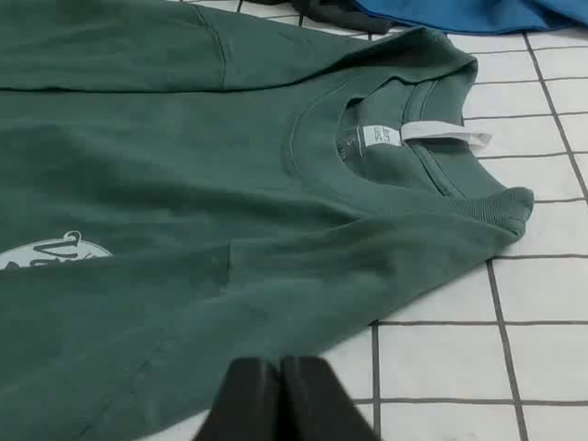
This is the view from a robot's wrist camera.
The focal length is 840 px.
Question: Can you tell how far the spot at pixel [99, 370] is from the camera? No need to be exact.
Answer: 330 mm

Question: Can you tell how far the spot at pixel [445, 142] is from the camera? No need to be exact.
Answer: 451 mm

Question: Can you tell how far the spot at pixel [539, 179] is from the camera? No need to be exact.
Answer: 427 mm

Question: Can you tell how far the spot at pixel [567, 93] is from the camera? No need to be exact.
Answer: 500 mm

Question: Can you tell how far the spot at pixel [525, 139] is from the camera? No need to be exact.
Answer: 460 mm

